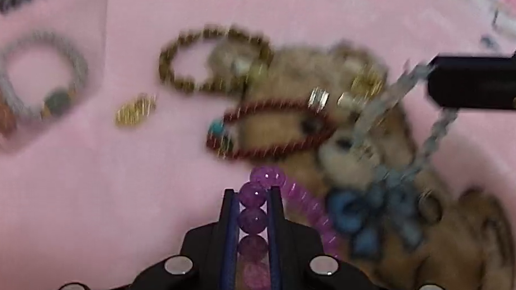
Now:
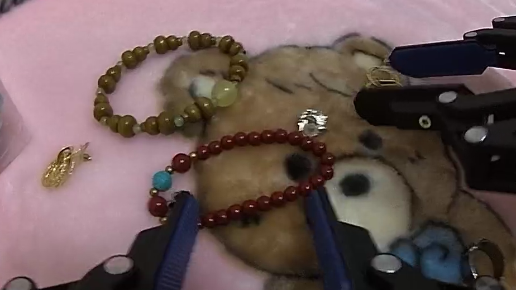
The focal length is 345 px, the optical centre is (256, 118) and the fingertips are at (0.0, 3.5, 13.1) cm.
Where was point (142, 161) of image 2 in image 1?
[199, 113]
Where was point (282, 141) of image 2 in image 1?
[299, 108]
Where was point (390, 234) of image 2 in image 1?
[367, 180]
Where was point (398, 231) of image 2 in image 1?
[372, 178]
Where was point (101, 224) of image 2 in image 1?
[168, 155]
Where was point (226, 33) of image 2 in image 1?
[257, 29]
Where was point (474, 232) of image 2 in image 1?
[424, 187]
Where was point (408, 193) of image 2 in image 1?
[380, 156]
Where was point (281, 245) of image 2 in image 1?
[299, 176]
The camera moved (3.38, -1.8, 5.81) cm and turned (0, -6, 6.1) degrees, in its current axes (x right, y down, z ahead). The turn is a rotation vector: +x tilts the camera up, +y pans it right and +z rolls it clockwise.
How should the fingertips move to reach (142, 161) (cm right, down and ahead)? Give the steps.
Match in image 1: (199, 113)
Lens distortion: small
With the camera's turn undone = (199, 113) rotated by (0, 6, -6.1) degrees = (235, 117)
Disparity in x = 235 − 142 = 93 px
Pixels from centre = 235 − 256 = -21 px
Depth = (focal length × move right − pixels from centre × move ahead) ÷ disparity = (345 × 3.38 − (-21) × 5.81) ÷ 93 = (1166.1 − (-122.01)) ÷ 93 = 1288.11 ÷ 93 = 13.9 cm
Right of the camera ≈ -4.8 cm
Down from the camera ≈ 1.8 cm
Offset = (right, down, depth) − fingertips = (-4.8, 1.8, 13.9) − (0.0, 3.5, 13.1) = (-4.8, -1.7, 0.8) cm
Between the fingers? maybe
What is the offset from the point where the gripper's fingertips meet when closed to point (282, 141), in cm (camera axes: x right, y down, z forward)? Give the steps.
Match in image 1: (299, 108)
Lens distortion: small
With the camera's turn undone = (299, 108) rotated by (0, 6, -6.1) degrees = (335, 101)
Disparity in x = 335 − 282 = 53 px
Pixels from centre = 335 − 256 = 79 px
Depth = (focal length × move right − pixels from centre × move ahead) ÷ disparity = (345 × 3.38 − 79 × 5.81) ÷ 53 = (1166.1 − 458.99) ÷ 53 = 707.11 ÷ 53 = 13.3 cm
Right of the camera = (x − centre x) × depth ÷ focal length = (282 − 256) × 13.3 ÷ 345 = 1.0 cm
Down from the camera = (y − centre y) × depth ÷ focal length = (141 − 118) × 13.3 ÷ 345 = 0.9 cm
Offset = (right, down, depth) − fingertips = (1.0, 0.9, 13.3) − (0.0, 3.5, 13.1) = (1.0, -2.6, 0.2) cm
Between the fingers? no
